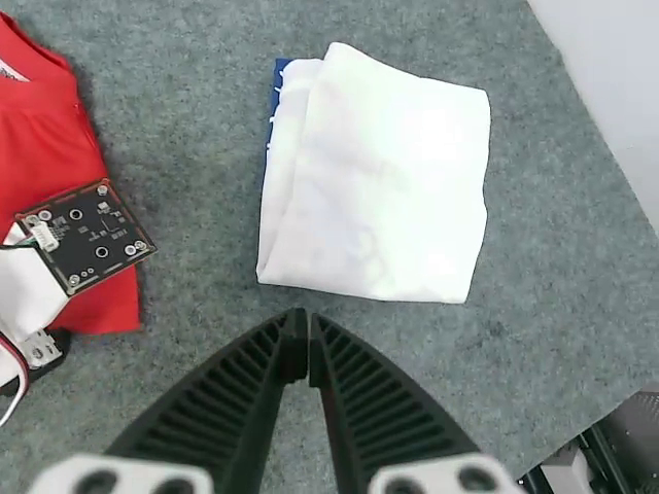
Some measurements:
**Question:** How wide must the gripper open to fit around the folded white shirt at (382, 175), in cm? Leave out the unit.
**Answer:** 15.2

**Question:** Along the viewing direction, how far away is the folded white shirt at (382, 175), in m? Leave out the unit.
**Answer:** 0.307

